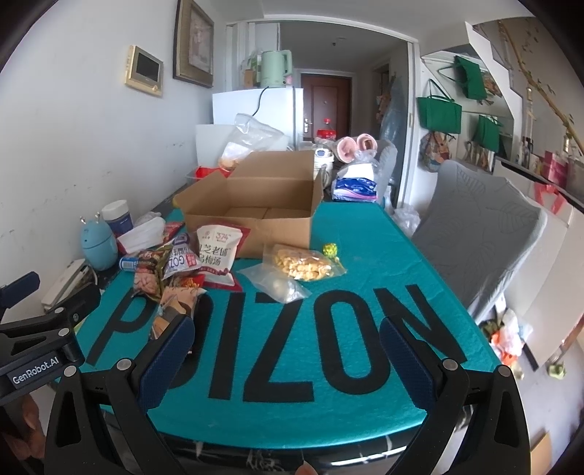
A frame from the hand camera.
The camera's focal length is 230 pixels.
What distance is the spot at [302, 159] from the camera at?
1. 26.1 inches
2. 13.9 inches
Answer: 1
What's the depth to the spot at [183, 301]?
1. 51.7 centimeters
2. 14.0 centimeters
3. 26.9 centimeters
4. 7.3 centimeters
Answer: 3
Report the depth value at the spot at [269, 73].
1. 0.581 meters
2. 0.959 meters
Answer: 2
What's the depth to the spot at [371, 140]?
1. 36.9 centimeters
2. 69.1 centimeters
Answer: 2
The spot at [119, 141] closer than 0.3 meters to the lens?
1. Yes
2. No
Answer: 2
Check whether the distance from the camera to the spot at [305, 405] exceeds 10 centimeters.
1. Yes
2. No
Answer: 1
